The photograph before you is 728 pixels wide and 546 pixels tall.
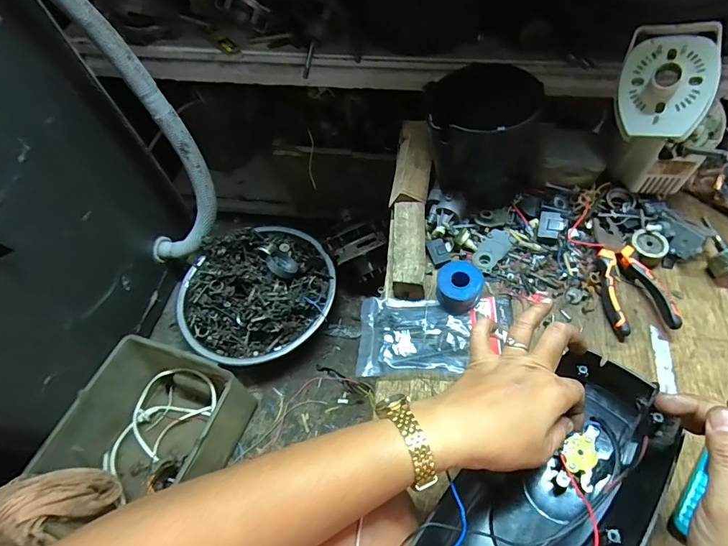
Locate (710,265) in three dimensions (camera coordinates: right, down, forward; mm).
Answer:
(419, -9, 466)

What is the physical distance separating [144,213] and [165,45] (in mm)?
318

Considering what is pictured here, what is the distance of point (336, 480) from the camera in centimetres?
24.0

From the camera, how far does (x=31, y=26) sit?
24.22 inches

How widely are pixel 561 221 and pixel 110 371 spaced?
72.0 centimetres

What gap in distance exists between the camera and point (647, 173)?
503 millimetres

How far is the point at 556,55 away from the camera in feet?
1.948

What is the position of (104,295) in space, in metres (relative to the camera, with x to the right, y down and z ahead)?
(-0.493, 0.043, 0.855)

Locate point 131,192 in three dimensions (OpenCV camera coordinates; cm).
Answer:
(-42.7, -15.1, 82.4)

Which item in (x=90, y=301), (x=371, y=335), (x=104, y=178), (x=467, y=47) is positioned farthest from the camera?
(x=90, y=301)

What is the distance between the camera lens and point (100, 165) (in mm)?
740

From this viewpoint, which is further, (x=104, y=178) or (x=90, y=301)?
(x=90, y=301)

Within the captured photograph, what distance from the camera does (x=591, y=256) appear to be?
0.497m

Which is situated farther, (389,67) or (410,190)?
(389,67)

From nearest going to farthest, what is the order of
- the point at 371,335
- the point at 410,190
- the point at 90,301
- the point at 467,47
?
the point at 371,335
the point at 410,190
the point at 467,47
the point at 90,301

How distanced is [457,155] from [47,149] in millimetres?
567

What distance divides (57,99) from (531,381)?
2.505 ft

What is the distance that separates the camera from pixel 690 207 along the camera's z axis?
53.9 centimetres

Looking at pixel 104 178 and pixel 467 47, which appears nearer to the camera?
pixel 467 47

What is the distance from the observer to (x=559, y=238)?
1.641 feet

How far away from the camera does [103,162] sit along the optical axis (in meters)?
0.747

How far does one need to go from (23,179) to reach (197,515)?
0.576 metres

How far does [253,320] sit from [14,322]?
36.0 centimetres
